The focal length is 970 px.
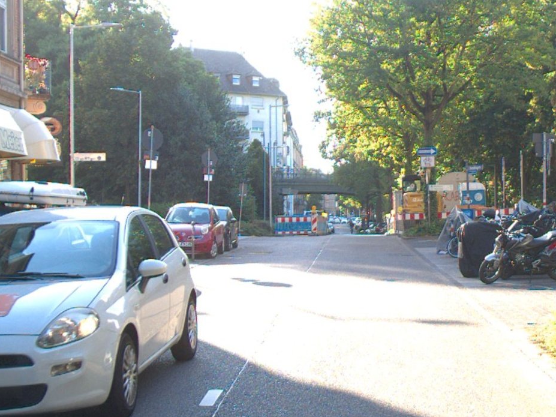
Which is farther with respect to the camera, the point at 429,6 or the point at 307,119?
the point at 307,119

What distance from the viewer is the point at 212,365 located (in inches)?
365

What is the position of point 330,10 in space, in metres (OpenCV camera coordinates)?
(2.01, -7.17, 36.75)

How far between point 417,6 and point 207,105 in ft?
92.6

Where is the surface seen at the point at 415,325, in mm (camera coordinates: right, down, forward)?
(1706, 1387, 11927)

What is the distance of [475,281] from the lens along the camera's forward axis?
19.0 metres

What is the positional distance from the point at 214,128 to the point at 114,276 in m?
50.2

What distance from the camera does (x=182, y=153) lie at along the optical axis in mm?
57853

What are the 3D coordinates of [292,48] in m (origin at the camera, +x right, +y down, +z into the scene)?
(0.59, -6.05, 38.59)

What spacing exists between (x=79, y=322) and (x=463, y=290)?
11.1 metres

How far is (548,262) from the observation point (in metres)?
18.1

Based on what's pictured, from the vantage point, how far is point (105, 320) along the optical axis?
310 inches

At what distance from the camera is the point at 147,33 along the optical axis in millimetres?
59281

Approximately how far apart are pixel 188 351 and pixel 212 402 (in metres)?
2.28

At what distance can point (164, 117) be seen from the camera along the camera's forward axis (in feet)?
189

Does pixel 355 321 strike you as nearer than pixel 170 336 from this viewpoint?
No

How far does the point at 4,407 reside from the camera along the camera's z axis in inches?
264

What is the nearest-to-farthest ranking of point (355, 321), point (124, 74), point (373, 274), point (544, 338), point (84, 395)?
point (84, 395), point (544, 338), point (355, 321), point (373, 274), point (124, 74)

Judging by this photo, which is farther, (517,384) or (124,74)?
(124,74)

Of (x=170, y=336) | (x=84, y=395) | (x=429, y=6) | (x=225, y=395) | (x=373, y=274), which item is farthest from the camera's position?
(x=429, y=6)

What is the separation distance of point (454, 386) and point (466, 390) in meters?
0.12

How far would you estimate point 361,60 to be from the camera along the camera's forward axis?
3642cm

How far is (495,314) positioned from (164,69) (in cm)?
4754
